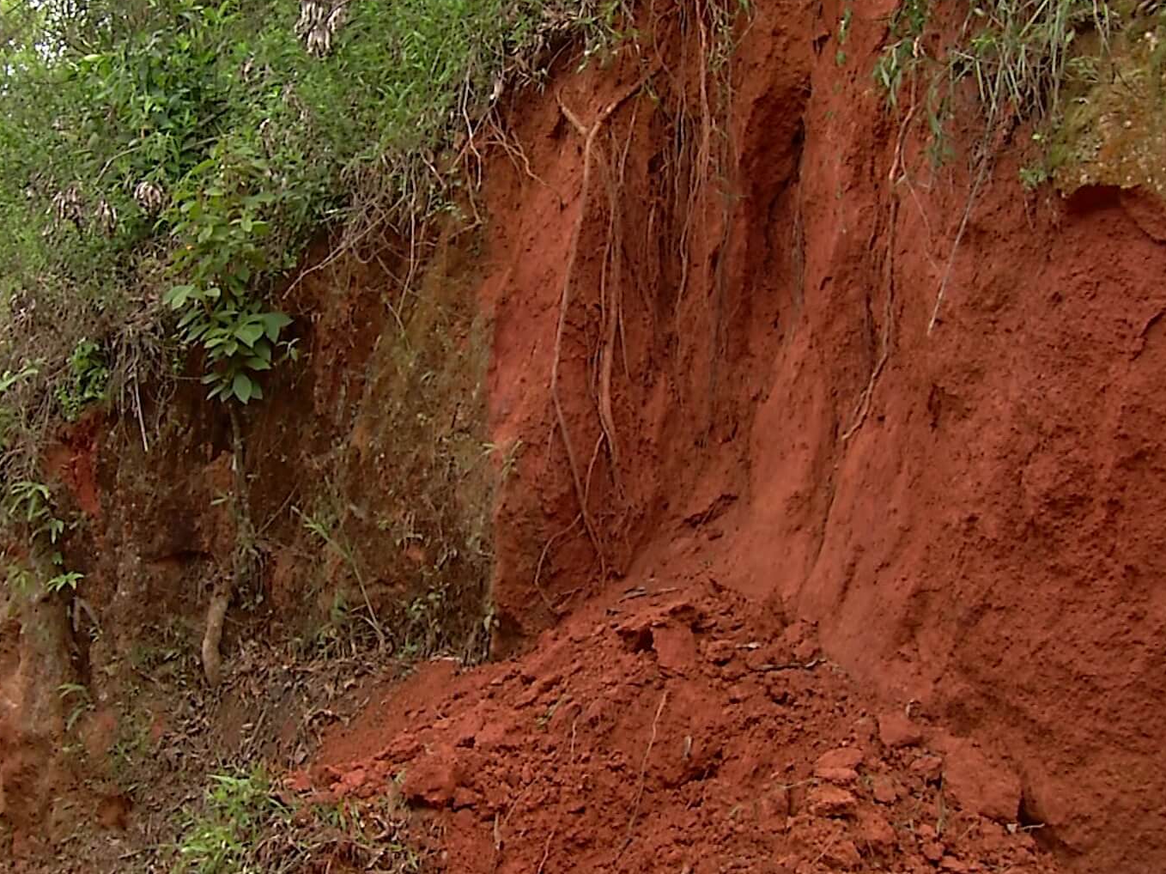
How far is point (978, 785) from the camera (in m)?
3.58
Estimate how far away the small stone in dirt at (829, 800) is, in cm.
365.8
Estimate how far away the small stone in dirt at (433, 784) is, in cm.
430.5
